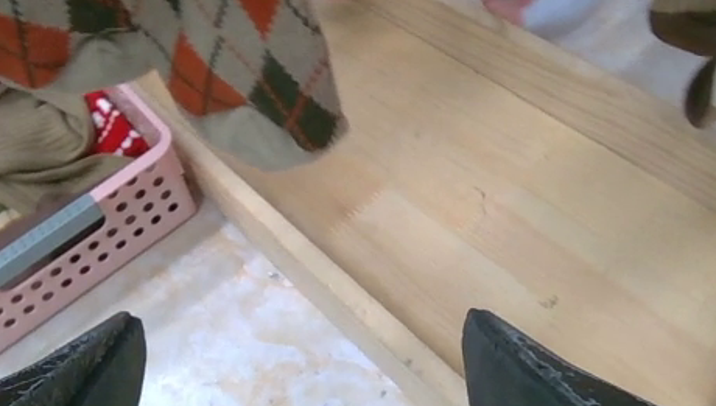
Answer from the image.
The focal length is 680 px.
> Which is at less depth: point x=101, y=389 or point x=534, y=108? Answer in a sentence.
Comparing how far point x=101, y=389 and point x=534, y=108 are from the camera, the nearer is point x=101, y=389.
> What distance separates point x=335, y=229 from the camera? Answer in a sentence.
From where the picture was taken, point x=335, y=229 is about 0.464m away.
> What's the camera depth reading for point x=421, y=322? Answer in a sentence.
The camera is separated from point x=421, y=322 by 0.414m.
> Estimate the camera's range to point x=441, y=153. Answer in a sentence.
The depth of point x=441, y=153 is 0.492m.
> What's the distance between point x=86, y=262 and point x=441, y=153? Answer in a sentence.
The vector from point x=86, y=262 to point x=441, y=153 has a length of 0.258m.
